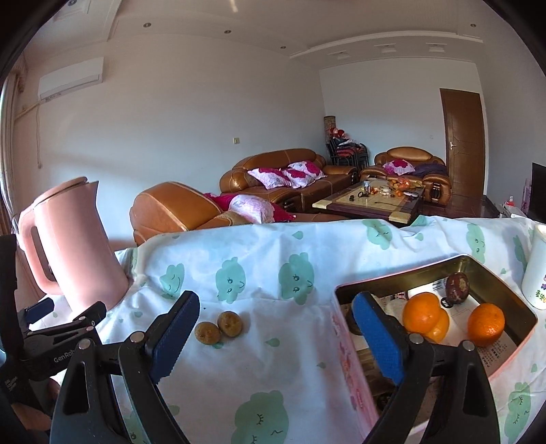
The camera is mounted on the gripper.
Operator: Can you estimate how far the spot at pixel [210, 293] is from the tin box at [345, 345]?
Robot: 19.5 cm
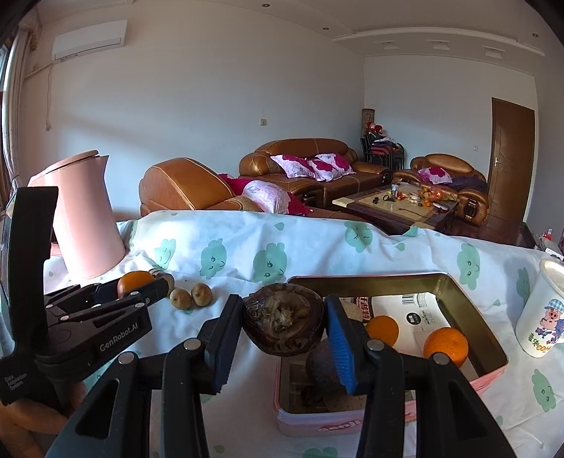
Operator: Can you estimate how far the spot at pixel [171, 359] is from the spot at pixel [309, 155]?
Robot: 306.4 cm
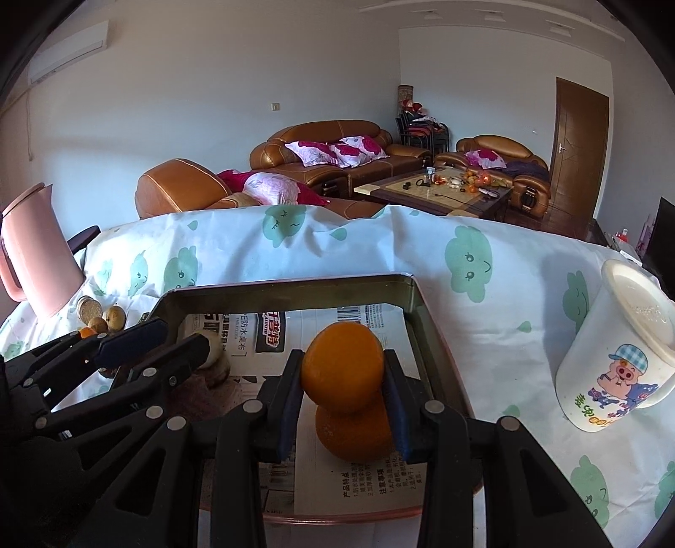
Operator: Can you estimate how far the spot at pixel [222, 350] is from the metal tray at [295, 291]?
Robot: 6.9 cm
